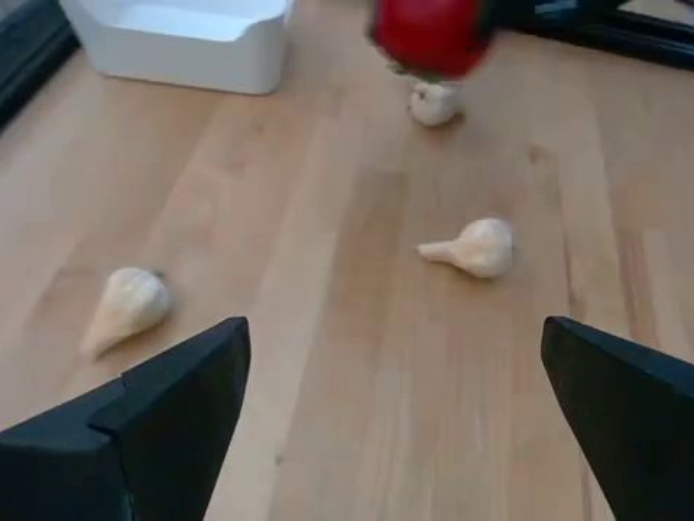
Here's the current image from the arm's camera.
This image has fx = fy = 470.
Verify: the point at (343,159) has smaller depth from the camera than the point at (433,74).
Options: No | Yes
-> No
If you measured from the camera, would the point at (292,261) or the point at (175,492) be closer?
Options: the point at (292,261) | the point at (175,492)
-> the point at (175,492)
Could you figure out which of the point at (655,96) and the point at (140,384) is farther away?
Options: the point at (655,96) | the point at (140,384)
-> the point at (655,96)
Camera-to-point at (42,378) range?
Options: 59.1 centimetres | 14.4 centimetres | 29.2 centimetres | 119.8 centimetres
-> 29.2 centimetres
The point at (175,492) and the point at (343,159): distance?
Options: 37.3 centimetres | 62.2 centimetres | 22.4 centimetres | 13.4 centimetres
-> 37.3 centimetres
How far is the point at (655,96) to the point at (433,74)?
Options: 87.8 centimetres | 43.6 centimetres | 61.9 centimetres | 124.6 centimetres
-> 43.6 centimetres
